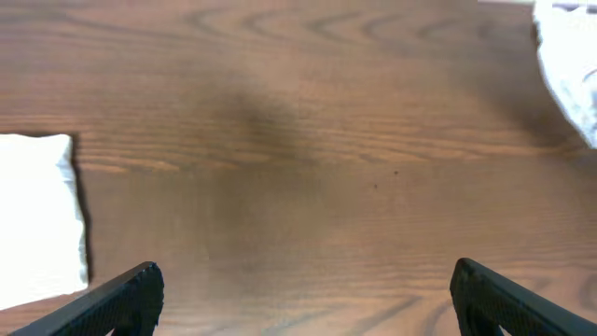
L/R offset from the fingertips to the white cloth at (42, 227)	26.4 cm left
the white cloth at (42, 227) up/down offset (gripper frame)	11.7 cm down
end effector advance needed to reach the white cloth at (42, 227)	17.7 cm
